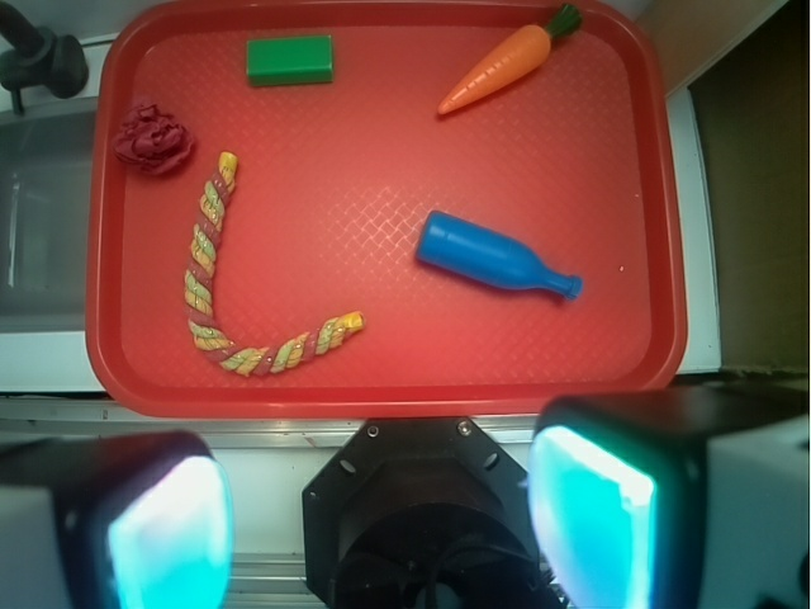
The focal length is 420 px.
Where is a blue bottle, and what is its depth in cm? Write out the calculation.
Pixel: (494, 256)
Edges: (422, 233), (582, 291)
Span in pixels = sqrt((582 - 422)**2 + (291 - 233)**2) = 170 px
Actual span ~ 10.8 cm
Depth = focal length * actual span / span in pixels = 420 * 10.8 / 170 = 26.7 cm
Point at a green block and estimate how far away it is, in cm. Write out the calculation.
Pixel: (292, 61)
Edges: (247, 60), (333, 60)
Span in pixels = 333 - 247 = 86 px
Actual span ~ 5.9 cm
Depth = focal length * actual span / span in pixels = 420 * 5.9 / 86 = 28.8 cm
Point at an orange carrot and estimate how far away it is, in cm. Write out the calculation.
Pixel: (502, 71)
Edges: (497, 47), (520, 77)
Span in pixels = sqrt((520 - 497)**2 + (77 - 47)**2) = 38 px
Actual span ~ 2.5 cm
Depth = focal length * actual span / span in pixels = 420 * 2.5 / 38 = 27.6 cm
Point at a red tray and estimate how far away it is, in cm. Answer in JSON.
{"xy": [379, 381], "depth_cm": 27.3}
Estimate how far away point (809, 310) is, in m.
0.21
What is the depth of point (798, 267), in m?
0.22
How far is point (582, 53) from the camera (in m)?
0.29
